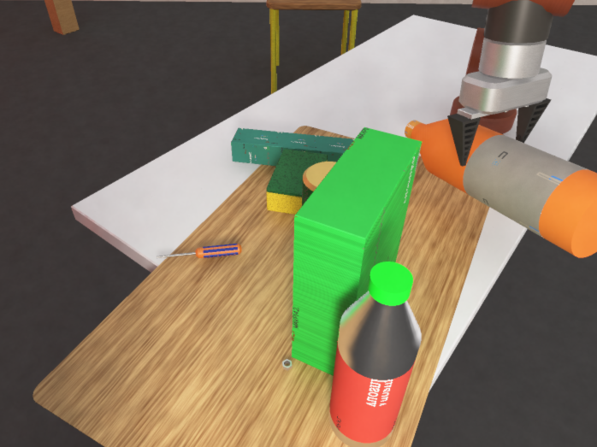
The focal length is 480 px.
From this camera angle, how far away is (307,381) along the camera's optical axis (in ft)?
1.641

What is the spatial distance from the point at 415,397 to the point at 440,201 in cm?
33.5

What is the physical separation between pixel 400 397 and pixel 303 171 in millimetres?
391

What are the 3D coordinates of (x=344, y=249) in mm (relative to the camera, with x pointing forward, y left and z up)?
(384, -37, -20)

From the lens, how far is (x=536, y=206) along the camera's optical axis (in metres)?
0.531

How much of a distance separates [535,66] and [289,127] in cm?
45.3

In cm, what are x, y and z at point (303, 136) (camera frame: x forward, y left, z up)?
(79.2, -0.8, 14.5)

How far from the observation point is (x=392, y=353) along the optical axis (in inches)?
13.91

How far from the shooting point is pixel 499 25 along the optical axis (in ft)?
1.705

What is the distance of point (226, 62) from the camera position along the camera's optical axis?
2776mm

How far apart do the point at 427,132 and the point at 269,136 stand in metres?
0.256

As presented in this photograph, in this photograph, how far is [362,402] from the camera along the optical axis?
0.395 m

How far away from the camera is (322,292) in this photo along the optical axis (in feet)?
1.410

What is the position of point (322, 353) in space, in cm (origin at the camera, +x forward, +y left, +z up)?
(48.8, -2.5, -13.2)

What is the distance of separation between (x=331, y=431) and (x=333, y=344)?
0.081m

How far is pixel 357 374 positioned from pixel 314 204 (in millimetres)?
139

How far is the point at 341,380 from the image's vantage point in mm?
399

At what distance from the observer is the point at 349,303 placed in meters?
0.422
